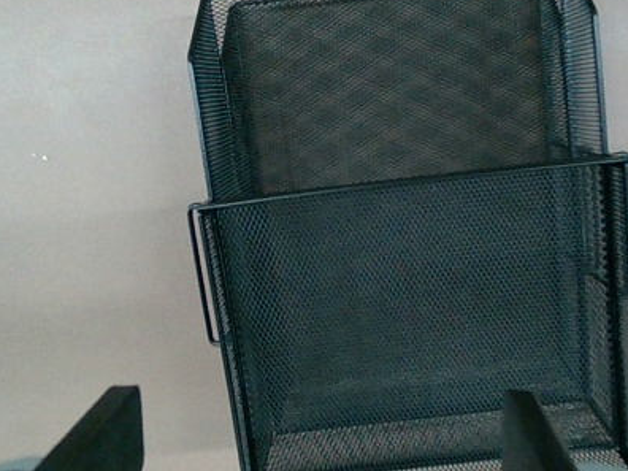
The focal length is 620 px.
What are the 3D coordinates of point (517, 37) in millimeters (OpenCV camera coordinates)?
(160, -155, 458)

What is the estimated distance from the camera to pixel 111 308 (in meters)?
0.541

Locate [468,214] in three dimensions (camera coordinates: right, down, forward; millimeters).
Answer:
(122, -16, 477)

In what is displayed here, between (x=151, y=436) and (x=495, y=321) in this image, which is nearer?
(x=495, y=321)

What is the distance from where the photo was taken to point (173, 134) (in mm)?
503

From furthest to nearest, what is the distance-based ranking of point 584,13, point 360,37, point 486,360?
1. point 486,360
2. point 360,37
3. point 584,13

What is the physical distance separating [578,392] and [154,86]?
40.9 cm

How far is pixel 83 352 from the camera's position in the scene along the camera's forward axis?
55.2 centimetres

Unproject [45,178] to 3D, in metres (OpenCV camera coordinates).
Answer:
(-0.219, -0.048, 0.520)

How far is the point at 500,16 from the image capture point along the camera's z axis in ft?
1.495

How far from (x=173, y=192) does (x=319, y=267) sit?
0.442 ft

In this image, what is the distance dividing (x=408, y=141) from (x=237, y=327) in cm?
20.0

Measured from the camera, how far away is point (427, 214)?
48.0cm

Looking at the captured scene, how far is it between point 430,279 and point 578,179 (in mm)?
141

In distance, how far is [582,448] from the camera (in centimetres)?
40.3

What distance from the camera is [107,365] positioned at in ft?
1.815

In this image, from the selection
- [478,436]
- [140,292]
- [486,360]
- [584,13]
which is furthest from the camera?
[140,292]

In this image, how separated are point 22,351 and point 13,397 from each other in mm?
44

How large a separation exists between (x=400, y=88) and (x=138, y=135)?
0.704 feet

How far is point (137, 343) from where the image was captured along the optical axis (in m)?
0.546

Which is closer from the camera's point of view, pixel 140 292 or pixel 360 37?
pixel 360 37

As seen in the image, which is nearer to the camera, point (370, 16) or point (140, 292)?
point (370, 16)

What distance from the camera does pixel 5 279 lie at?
1.782ft
